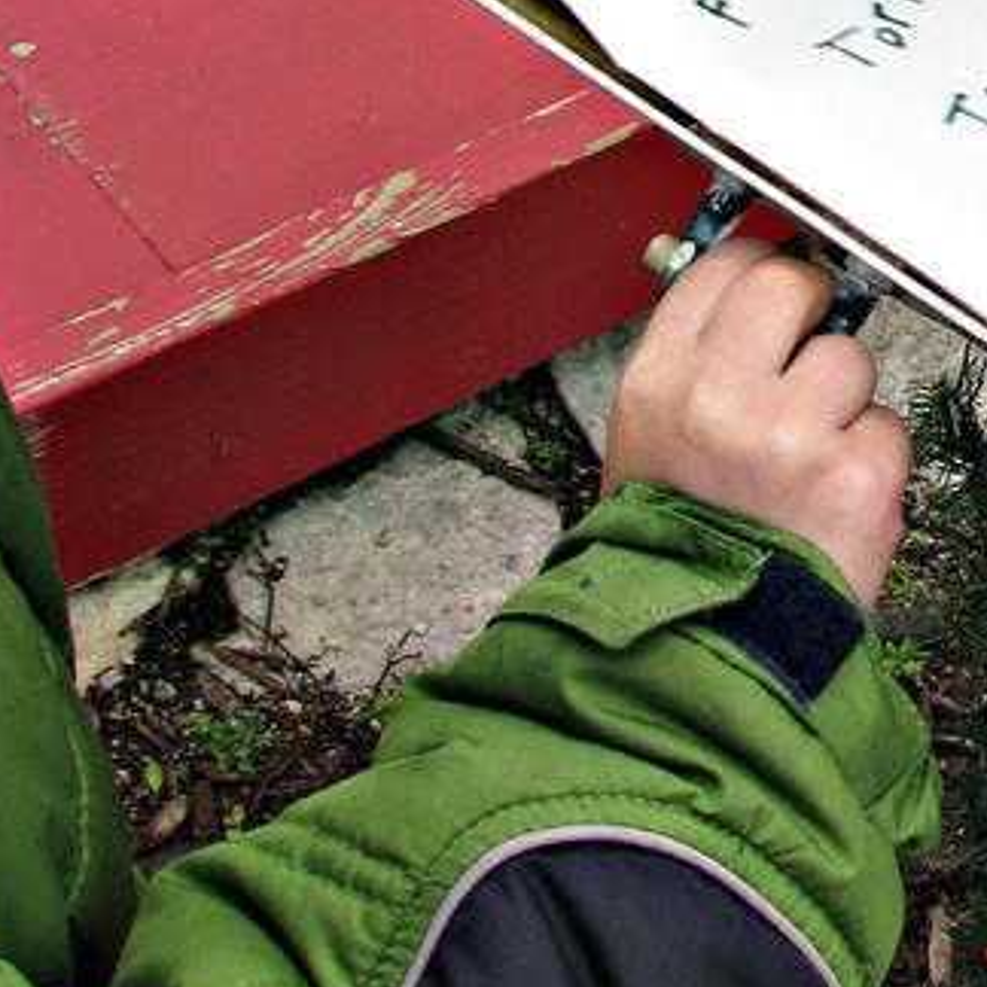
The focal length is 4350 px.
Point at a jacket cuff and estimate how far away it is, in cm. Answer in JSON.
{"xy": [760, 632], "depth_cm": 85.7}
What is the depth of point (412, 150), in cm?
143.2
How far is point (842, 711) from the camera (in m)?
0.858
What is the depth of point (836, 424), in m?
0.877
